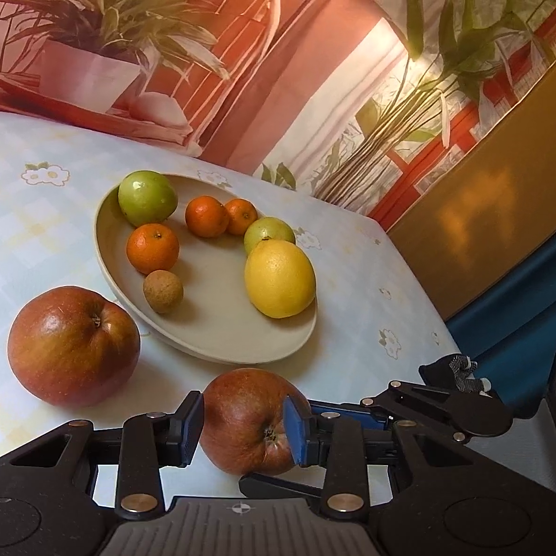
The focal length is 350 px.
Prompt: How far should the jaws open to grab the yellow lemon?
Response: Probably around 5.4 cm.

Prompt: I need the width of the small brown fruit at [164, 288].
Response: Somewhere near 2.5 cm.

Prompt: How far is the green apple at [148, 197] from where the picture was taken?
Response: 24.4 cm.

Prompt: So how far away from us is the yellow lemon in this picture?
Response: Depth: 26.0 cm.

